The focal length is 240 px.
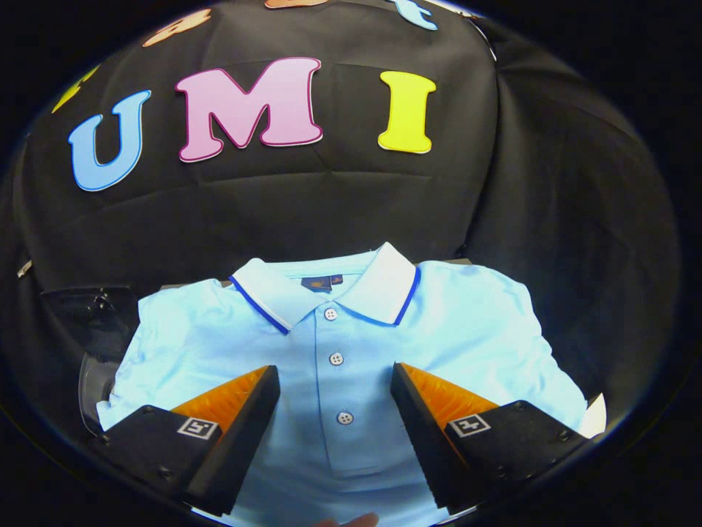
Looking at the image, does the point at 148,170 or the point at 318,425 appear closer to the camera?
the point at 318,425

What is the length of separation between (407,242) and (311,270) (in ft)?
1.894

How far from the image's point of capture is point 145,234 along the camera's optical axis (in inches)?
19.19

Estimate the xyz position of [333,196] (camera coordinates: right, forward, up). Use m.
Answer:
(-0.046, 0.613, 0.204)

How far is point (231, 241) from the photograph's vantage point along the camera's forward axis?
0.606 m

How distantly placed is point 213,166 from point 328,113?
1.029 ft

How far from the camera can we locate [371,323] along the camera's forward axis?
6.97 inches

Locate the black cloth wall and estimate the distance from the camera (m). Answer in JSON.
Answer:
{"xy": [316, 206], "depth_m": 0.618}

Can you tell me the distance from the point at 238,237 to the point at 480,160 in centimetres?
79.3

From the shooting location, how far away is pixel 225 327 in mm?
167

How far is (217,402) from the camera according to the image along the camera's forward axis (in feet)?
0.281

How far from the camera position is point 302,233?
0.655 m

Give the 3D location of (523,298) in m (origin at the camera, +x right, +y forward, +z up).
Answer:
(0.170, 0.187, -0.036)

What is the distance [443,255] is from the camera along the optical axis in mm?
854

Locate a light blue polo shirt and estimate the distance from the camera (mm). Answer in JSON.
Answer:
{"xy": [338, 352], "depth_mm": 155}

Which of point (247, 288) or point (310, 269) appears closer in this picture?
point (247, 288)

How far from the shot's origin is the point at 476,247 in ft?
2.616

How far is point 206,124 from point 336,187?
0.390 metres

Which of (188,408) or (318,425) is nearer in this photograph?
(188,408)
